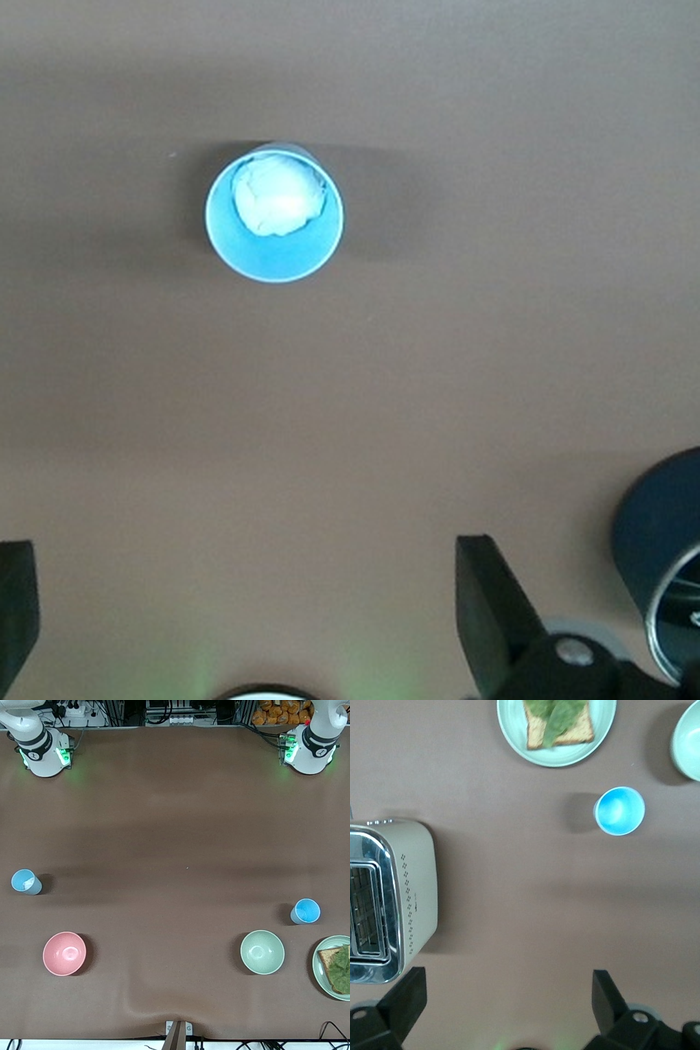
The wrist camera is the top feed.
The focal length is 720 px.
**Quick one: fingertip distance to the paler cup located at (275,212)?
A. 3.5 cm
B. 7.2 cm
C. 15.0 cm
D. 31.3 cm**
D

